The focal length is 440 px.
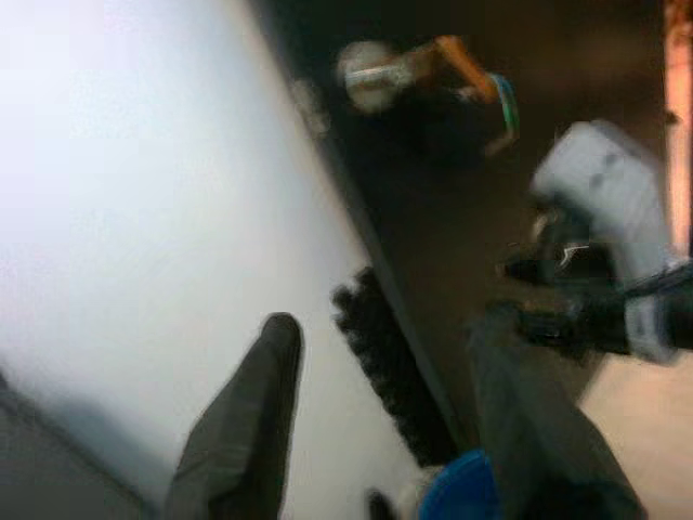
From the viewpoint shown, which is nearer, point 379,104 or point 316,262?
point 379,104

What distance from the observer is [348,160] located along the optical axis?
1.529ft

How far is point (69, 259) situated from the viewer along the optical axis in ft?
1.447

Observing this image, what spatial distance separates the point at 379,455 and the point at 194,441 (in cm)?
79.4

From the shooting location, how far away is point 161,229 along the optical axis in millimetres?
493

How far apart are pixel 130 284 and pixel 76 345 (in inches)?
3.14

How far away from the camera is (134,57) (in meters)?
0.446

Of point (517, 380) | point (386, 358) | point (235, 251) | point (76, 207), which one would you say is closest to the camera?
point (517, 380)

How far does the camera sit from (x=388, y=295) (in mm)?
569

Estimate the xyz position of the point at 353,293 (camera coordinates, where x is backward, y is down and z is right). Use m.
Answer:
(-0.678, 0.051, 0.006)

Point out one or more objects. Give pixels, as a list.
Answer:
- black door [454, 216]

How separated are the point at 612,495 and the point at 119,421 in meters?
0.545

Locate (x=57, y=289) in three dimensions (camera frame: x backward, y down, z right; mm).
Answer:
(-439, 30, -291)

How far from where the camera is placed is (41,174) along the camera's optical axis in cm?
41.4

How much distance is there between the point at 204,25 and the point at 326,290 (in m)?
0.371

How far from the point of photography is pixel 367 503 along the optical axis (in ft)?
2.595

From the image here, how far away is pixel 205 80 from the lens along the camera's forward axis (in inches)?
19.51

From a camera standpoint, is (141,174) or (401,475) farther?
(401,475)
